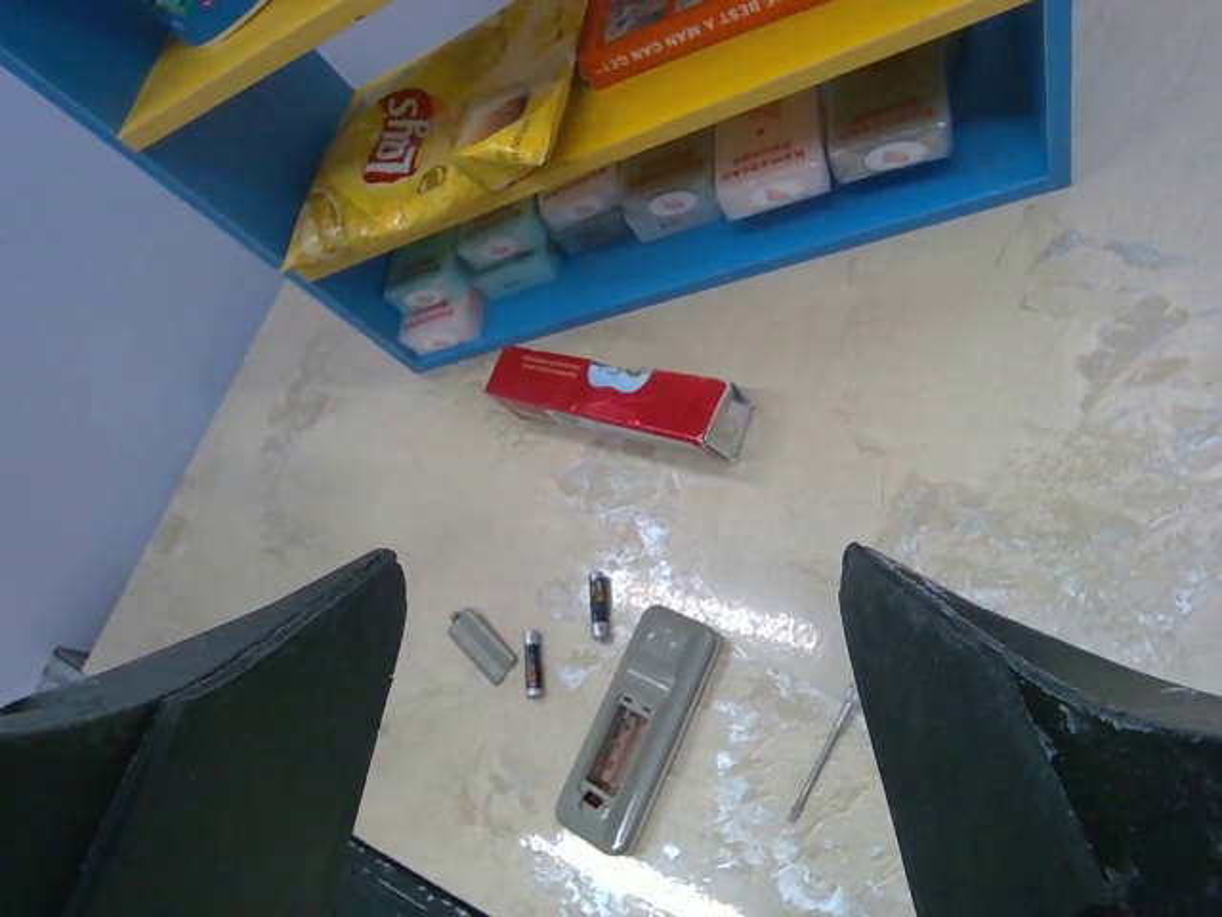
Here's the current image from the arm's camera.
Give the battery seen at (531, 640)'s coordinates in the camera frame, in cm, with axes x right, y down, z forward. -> -6.1, 11.0, 48.4
